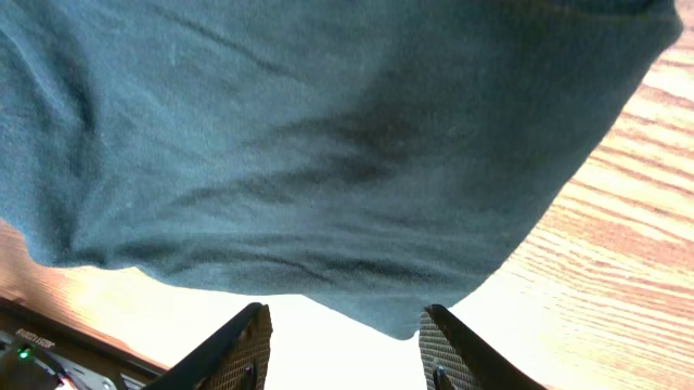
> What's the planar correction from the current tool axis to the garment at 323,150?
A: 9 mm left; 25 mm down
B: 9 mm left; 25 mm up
B: 9 mm left; 25 mm up
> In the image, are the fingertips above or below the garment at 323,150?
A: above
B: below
B: below
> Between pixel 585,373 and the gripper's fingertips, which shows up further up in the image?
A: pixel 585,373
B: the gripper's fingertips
B: the gripper's fingertips
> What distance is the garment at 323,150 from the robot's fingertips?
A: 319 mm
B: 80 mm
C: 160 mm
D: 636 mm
B: 80 mm
